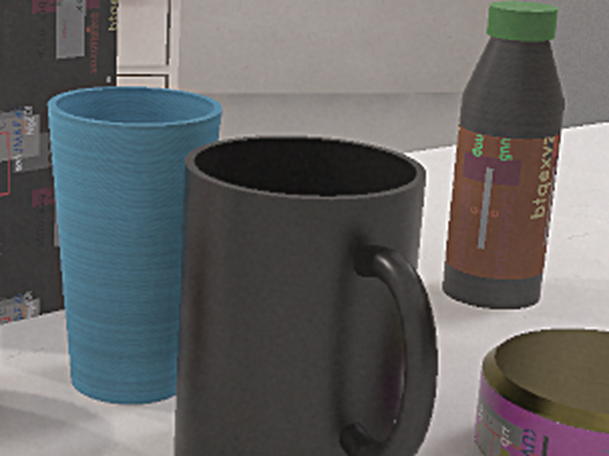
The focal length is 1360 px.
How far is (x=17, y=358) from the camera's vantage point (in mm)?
553

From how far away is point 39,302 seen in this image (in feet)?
1.96

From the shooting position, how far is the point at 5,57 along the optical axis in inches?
21.69

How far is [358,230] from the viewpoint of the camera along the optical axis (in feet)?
1.40

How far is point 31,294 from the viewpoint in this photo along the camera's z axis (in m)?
0.59

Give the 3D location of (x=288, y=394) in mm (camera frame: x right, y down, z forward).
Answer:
(-5, 53, 438)

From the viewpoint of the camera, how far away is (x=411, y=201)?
0.44 m

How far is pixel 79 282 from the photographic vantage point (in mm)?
506

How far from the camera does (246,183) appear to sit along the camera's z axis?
0.49m

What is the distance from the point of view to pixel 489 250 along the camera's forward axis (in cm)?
63.9
